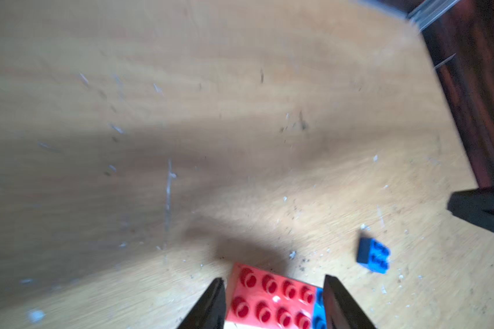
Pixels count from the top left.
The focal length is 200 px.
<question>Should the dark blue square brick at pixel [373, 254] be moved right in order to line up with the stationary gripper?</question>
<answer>No.</answer>
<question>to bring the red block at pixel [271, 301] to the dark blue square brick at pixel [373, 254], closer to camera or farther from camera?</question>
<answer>Farther.</answer>
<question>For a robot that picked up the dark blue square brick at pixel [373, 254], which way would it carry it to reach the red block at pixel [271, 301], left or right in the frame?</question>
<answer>Left.</answer>
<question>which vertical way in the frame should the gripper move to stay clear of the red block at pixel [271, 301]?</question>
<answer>Up.</answer>
